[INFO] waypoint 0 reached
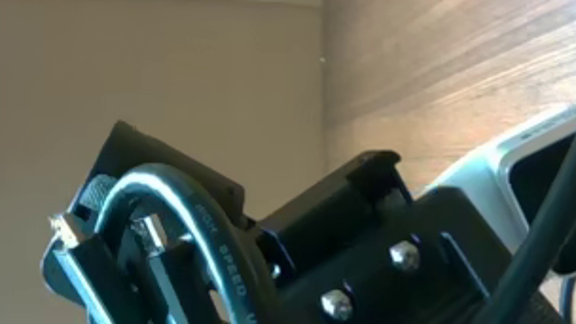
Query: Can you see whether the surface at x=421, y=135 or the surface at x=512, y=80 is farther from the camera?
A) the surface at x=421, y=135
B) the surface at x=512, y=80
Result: A
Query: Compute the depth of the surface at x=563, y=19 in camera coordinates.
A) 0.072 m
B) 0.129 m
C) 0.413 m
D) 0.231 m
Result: C
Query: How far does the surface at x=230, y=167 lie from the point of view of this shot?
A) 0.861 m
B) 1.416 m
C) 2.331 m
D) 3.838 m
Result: A
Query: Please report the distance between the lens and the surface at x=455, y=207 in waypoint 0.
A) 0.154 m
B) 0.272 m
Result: A
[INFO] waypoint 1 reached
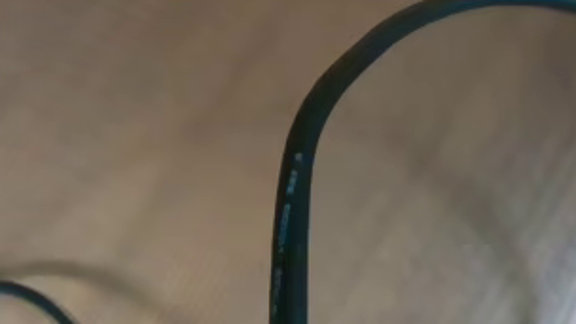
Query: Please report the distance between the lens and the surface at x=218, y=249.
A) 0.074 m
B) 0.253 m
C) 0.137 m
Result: B
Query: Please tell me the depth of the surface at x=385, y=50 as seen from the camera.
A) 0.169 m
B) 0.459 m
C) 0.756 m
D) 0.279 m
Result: D
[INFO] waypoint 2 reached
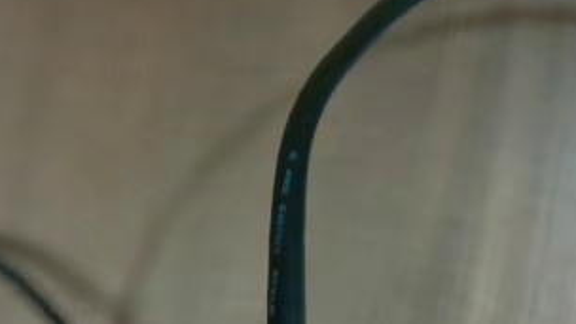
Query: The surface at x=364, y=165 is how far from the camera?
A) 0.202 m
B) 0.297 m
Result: A
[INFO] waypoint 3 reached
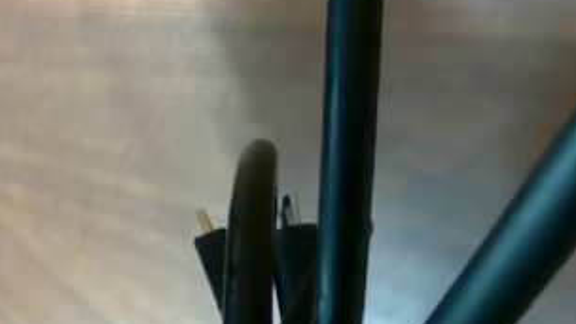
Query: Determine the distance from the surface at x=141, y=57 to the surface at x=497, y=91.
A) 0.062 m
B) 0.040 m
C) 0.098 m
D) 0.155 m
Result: D
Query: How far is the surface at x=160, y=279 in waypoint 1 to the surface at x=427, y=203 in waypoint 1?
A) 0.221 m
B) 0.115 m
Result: B
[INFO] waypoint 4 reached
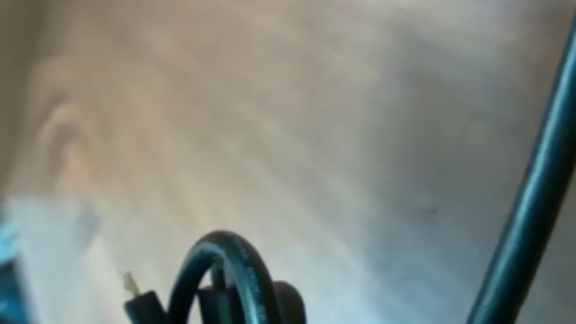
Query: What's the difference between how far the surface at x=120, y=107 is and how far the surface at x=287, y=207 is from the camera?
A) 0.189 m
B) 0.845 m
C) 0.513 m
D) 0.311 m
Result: A
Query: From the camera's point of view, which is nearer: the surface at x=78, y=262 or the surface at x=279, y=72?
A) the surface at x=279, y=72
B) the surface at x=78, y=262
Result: A
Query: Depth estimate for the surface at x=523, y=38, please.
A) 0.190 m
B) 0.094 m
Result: A
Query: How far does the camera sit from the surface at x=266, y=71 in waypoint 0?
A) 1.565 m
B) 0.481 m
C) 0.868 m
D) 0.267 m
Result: C
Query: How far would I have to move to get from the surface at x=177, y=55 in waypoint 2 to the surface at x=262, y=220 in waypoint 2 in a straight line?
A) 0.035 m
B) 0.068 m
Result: B
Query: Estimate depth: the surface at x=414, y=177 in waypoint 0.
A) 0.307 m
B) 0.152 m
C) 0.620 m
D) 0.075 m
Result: C
